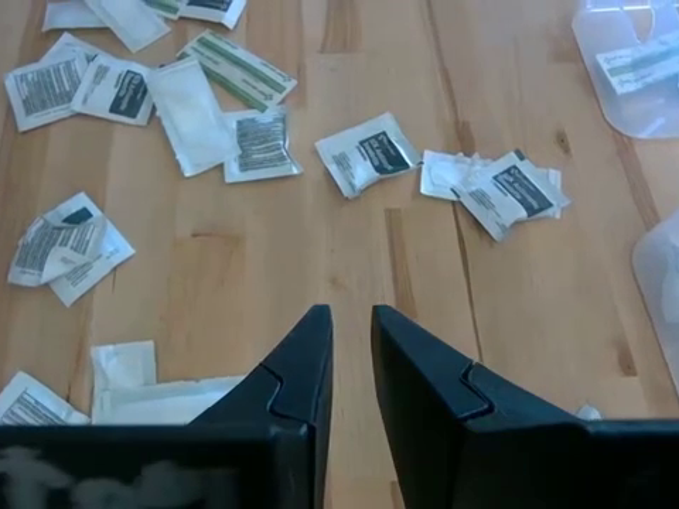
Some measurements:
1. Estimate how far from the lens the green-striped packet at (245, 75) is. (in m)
Its depth is about 0.328 meters.
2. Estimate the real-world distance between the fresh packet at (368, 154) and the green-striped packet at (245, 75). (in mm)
108 millimeters or so.
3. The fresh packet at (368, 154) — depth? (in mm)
304 millimeters.
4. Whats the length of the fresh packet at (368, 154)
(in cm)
5.8 centimeters.
